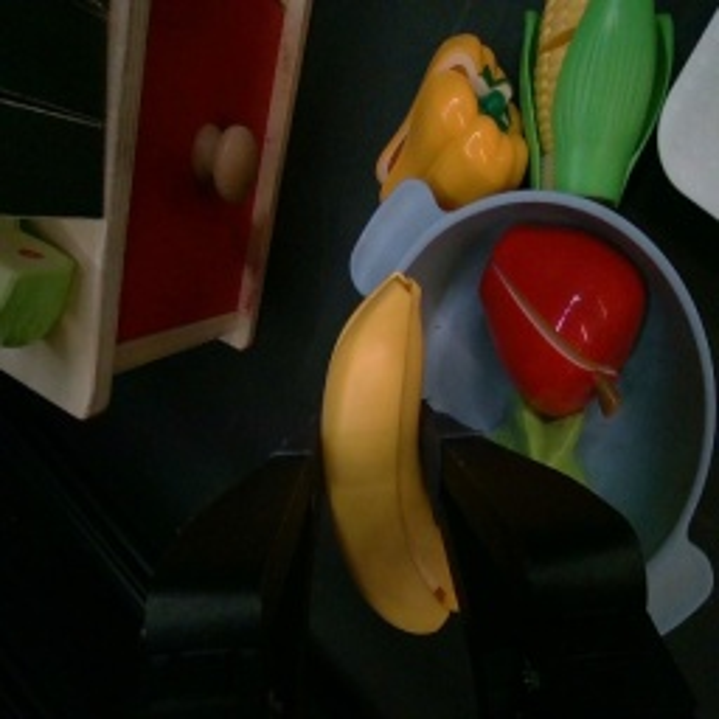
[request] What is the depth value of the spot at (577, 169), in centimeters? Leave out the unit.
[reply] 15.0
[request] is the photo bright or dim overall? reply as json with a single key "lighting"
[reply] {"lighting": "dim"}
[request] How far apart, point to point, are the spot at (582, 88) and the yellow pepper @ (459, 127), in centimeters? Leave out the unit.
[reply] 4.1
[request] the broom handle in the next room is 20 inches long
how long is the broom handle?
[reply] 20 inches
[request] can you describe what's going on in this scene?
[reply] a black gripper is holding a toy banana over a dark surface. next to it is a blue-grey bowl with a red toy fruit and something green inside, with a toy pepper and toy corn behind it. on the left there's a wooden piece with a red front and a round knob.
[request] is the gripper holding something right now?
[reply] yes, it is
